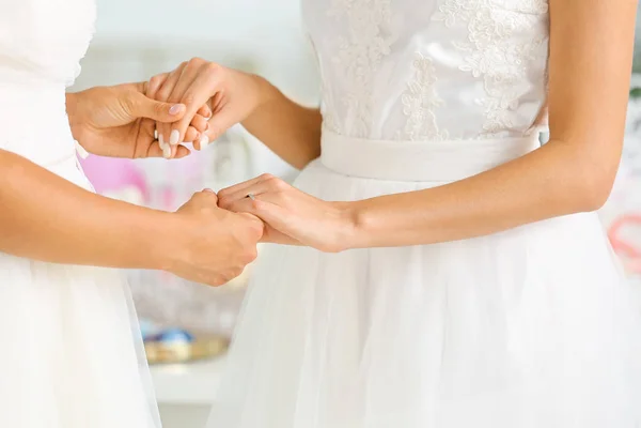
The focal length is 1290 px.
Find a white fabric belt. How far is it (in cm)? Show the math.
Location: (419, 157)
Endpoints: (321, 159), (538, 147)
Size in the image = √((538 - 321)² + (159 - 147)²) = 217 px
Real size ≈ 23.0 cm
Depth = focal length × real size / size in the image = 1290 × 23.0 / 217 = 136.7 cm
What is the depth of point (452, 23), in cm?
132.2
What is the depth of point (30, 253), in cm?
118.5
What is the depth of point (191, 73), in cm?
144.5
